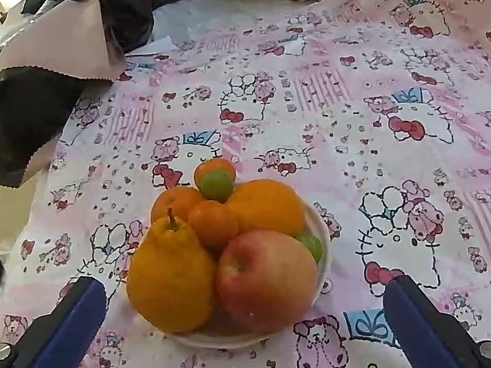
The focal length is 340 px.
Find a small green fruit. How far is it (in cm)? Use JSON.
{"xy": [216, 185], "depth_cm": 33.7}
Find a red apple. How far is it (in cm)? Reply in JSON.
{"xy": [265, 280], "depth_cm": 23.2}
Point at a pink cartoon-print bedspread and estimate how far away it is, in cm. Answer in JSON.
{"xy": [479, 137], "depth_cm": 37.2}
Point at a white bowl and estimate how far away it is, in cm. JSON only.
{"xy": [209, 336], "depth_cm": 26.9}
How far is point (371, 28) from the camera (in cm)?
67.7
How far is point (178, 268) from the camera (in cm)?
24.9
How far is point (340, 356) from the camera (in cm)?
25.2
